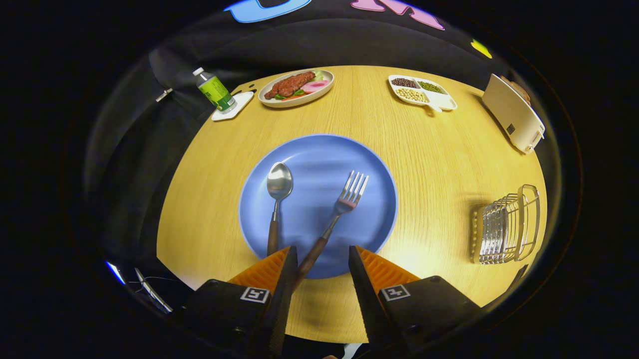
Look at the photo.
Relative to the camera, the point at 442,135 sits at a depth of 22.8 centimeters.
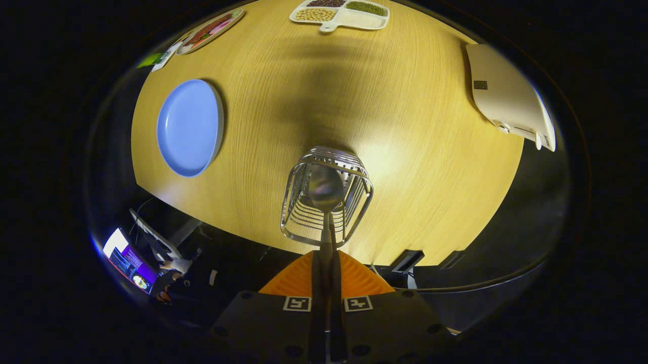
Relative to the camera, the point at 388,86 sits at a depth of 16.6 centimeters.
